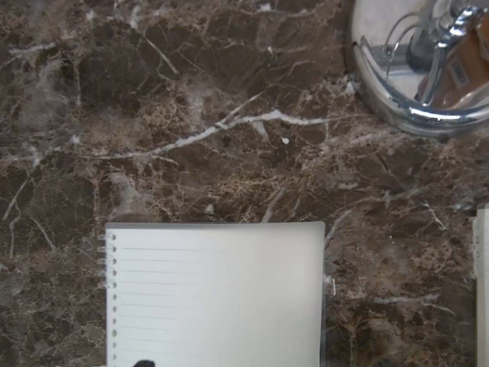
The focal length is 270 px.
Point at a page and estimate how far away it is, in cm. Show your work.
Location: (215, 295)
Edges: (108, 343), (319, 343)
Size in pixels = 319 - 108 = 211 px
Real size ~ 18.1 cm
Depth = focal length * real size / size in pixels = 270 * 18.1 / 211 = 23.2 cm
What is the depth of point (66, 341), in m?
0.243
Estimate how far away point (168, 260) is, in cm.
22.9
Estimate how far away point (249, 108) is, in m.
0.227
